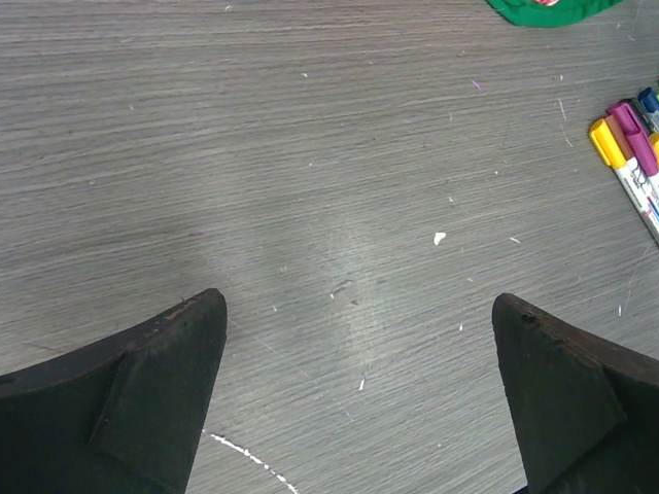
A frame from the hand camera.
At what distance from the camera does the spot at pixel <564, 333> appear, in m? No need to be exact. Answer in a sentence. The distance between the lens and the spot at pixel <564, 333> is 0.10 meters.
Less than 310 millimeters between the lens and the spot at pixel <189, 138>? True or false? True
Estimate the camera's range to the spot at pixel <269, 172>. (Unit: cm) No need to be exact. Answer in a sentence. From the lens, the spot at pixel <269, 172> is about 26 centimeters away.
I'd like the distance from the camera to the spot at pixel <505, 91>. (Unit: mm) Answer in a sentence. The z-distance from the camera to the spot at pixel <505, 91> is 313 millimeters.
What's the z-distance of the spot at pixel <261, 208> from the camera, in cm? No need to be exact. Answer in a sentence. The camera is separated from the spot at pixel <261, 208> by 25 centimeters.
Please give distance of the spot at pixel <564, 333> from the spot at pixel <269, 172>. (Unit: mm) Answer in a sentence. Between the spot at pixel <564, 333> and the spot at pixel <269, 172>, the distance is 190 millimeters.
